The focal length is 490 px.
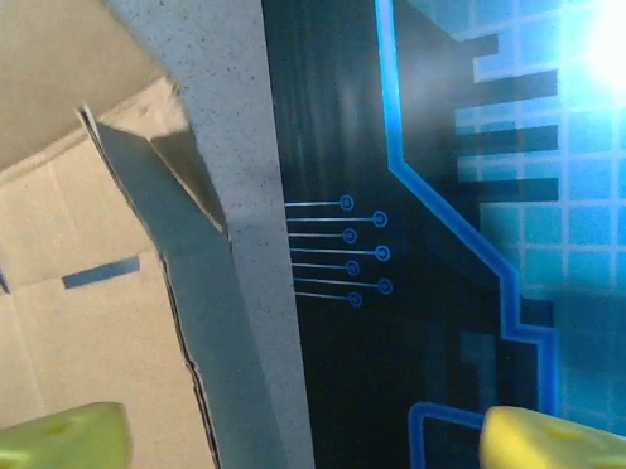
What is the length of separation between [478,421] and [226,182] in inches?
14.11

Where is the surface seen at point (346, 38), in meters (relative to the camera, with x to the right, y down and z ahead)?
(0.033, -0.197, 0.501)

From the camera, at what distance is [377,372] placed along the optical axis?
560 millimetres

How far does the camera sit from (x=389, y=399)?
0.559 metres

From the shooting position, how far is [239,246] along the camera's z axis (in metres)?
0.527

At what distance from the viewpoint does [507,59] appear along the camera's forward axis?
41.9 centimetres

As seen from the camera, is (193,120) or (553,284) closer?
(553,284)

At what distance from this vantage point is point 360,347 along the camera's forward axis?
568 millimetres

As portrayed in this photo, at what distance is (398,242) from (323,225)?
0.093 m

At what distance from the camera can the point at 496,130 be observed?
43.6 centimetres

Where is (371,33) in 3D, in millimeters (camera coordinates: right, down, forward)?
(57, -195, 485)

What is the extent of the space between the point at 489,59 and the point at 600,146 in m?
0.116

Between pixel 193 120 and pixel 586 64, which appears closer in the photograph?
pixel 586 64

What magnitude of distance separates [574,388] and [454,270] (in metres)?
0.148

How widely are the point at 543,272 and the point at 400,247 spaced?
13.7 cm

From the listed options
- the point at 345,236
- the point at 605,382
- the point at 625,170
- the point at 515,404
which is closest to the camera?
the point at 625,170

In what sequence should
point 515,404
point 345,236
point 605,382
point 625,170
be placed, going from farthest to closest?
1. point 345,236
2. point 515,404
3. point 605,382
4. point 625,170

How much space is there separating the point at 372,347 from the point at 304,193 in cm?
19.2

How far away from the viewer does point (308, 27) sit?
1.718ft

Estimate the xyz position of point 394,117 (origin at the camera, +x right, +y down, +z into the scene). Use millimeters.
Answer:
(80, -114, 489)

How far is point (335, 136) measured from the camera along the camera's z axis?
53.2cm

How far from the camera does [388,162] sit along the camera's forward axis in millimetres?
502

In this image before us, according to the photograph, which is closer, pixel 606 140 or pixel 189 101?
pixel 606 140
